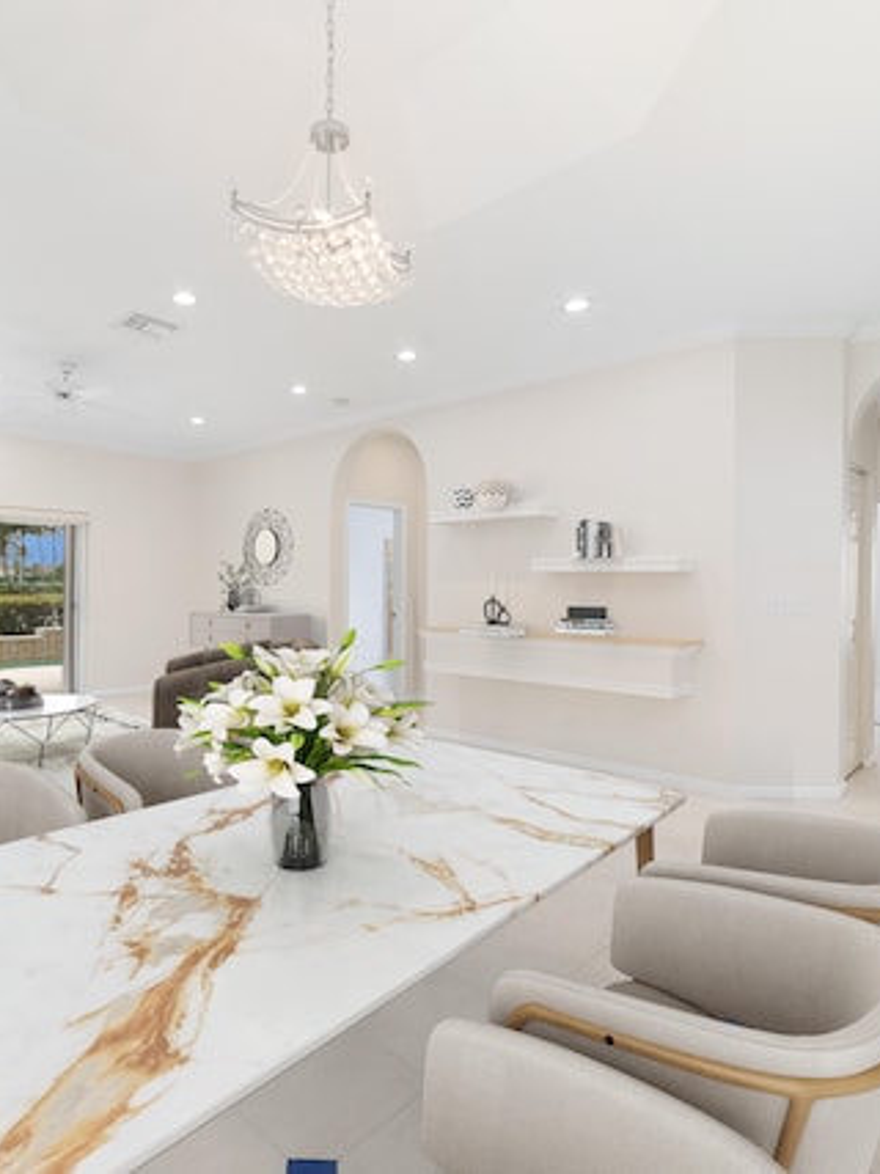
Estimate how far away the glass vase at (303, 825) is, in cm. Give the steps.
Edges: (301, 785), (300, 871)
True size ≈ 17.8 cm
Apparent size = √((301 - 300)² + (871 - 785)²) = 86 px
Focal length ≈ 710 px
Depth = focal length · true size / apparent size = 710 · 17.8 / 86 = 147.0 cm
